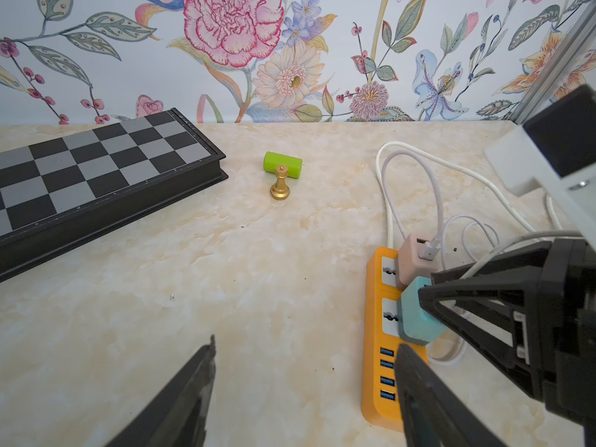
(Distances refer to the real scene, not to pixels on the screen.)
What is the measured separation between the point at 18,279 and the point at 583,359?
0.431 meters

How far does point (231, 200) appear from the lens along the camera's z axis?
0.359 meters

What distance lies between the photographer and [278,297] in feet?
0.906

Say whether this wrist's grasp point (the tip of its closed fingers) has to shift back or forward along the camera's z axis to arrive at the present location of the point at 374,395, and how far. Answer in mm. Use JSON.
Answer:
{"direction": "forward", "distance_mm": 101}

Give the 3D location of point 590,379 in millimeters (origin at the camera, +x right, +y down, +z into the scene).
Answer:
(116, 58, 97)

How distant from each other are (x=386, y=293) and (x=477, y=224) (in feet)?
0.790

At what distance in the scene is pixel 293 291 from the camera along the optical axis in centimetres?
28.3

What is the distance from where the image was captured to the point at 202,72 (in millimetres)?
446

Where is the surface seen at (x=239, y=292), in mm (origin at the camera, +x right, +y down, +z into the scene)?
(-63, 70, 276)

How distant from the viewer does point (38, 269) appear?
0.892ft

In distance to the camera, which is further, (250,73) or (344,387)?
(250,73)

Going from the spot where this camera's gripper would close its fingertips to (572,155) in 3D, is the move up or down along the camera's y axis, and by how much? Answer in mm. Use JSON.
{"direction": "up", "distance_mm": 76}

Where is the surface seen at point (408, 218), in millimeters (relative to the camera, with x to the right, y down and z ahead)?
(169, -7, 375)

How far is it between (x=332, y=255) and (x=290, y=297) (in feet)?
0.251

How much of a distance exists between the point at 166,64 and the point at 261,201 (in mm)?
286

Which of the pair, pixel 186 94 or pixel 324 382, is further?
pixel 186 94

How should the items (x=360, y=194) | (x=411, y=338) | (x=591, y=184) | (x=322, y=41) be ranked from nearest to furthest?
(x=591, y=184)
(x=411, y=338)
(x=360, y=194)
(x=322, y=41)

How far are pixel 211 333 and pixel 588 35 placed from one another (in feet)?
3.059

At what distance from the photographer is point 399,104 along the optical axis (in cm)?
58.4

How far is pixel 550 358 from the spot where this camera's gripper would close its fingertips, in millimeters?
121

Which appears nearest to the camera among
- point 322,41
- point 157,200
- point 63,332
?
point 63,332

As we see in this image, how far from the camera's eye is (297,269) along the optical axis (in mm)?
301

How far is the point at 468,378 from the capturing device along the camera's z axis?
0.794 feet

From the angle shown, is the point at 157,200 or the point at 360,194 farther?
the point at 360,194

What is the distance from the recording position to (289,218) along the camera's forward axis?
1.148 ft

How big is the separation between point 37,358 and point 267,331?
0.194 m

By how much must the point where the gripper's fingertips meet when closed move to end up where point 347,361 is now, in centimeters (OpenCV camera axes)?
(4.5, 7.6, 14.7)
